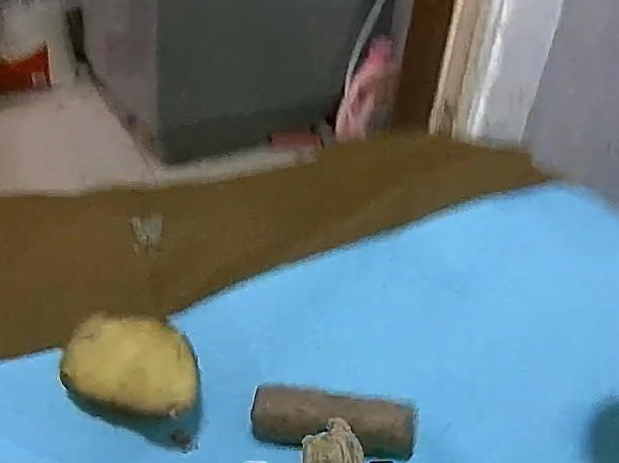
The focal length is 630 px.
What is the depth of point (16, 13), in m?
1.186
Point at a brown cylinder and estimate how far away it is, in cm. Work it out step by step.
Location: (287, 415)
Edge pixels: (251, 411), (415, 430)
Span in pixels = sqrt((415 - 251)**2 + (430 - 411)**2) = 165 px
True span ~ 3.8 cm
Distance = focal length * true span / span in pixels = 630 * 3.8 / 165 = 14.5 cm
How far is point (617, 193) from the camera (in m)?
0.782
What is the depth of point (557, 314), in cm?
16.6
